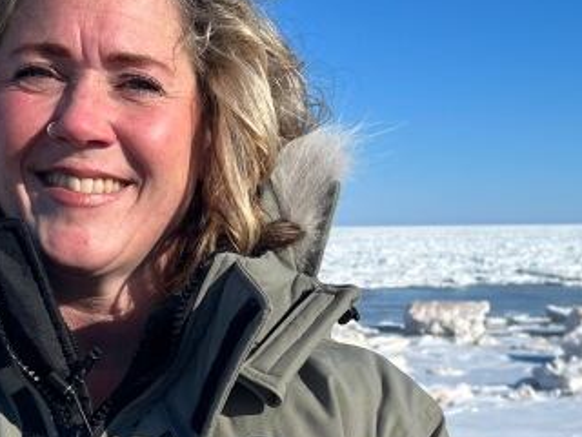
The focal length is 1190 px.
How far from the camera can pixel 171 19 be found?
199 centimetres

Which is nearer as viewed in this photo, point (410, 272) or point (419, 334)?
point (419, 334)

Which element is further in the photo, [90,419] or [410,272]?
[410,272]

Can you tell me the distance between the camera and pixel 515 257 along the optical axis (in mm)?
44532

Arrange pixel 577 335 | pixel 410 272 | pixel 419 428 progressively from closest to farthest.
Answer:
pixel 419 428
pixel 577 335
pixel 410 272

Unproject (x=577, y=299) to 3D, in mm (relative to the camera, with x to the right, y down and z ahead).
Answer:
(5514, 1592, 24030)

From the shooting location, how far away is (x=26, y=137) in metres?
1.89

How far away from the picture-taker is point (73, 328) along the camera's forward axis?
6.64 feet

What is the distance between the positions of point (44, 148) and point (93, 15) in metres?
0.23

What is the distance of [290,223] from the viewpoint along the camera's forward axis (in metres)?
2.13

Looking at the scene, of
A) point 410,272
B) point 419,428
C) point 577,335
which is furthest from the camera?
point 410,272

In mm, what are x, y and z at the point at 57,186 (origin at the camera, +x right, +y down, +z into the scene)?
(-374, -52, 1889)

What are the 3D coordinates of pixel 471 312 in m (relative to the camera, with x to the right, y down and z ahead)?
(2.32, 1.22, 15.85)

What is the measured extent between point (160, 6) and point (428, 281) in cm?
2791

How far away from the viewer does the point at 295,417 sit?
5.81 feet

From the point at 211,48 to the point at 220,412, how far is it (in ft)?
2.12

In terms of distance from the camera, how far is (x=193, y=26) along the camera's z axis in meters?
2.03

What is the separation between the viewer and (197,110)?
6.69ft

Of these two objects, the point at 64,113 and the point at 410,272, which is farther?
the point at 410,272

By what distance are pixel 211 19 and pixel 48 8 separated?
0.28 meters

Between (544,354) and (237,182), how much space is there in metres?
12.7

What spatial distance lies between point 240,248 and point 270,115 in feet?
0.78

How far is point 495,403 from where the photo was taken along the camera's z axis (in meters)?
10.8
